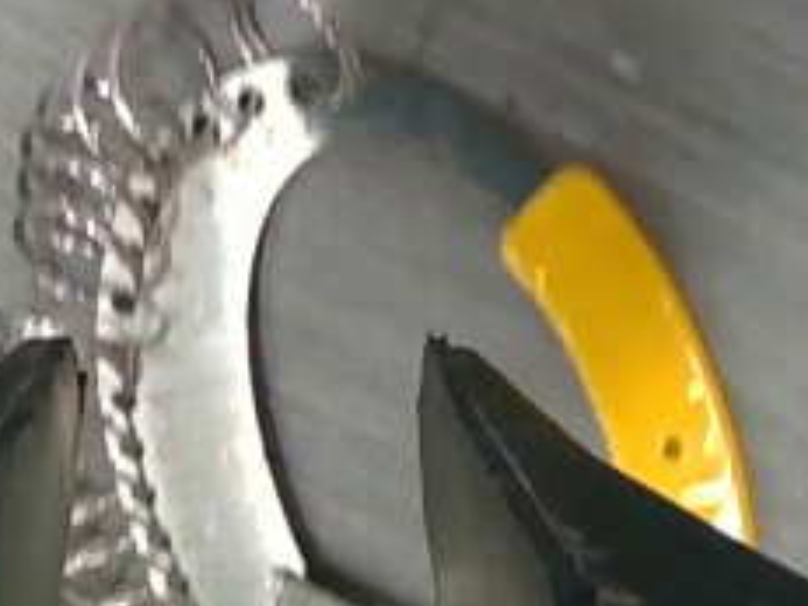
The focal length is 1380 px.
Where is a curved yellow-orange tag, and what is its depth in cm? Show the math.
Pixel: (575, 250)
Edges: (587, 392), (694, 332)
Size in pixels = sqrt((694 - 587)^2 + (392 - 332)^2) = 123 px
Real size ≈ 1.7 cm
Depth = focal length * real size / size in pixels = 1380 * 1.7 / 123 = 19.1 cm
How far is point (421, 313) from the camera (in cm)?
20.0
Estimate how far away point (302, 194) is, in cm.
20.0
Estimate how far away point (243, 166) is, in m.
0.200
